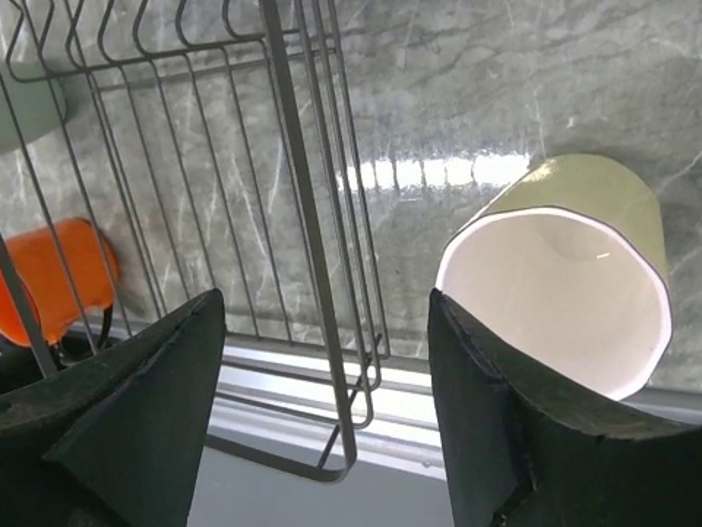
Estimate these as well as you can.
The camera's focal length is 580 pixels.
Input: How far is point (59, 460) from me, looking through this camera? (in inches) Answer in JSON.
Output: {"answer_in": 2.6}
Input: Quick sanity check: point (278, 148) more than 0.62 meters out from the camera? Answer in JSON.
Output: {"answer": false}
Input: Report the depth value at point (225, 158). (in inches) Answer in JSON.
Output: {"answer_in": 15.8}
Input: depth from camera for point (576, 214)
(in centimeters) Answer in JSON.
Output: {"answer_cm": 18.9}
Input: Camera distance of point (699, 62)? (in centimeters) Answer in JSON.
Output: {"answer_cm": 24.9}
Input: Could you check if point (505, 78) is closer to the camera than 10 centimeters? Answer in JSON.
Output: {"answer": false}
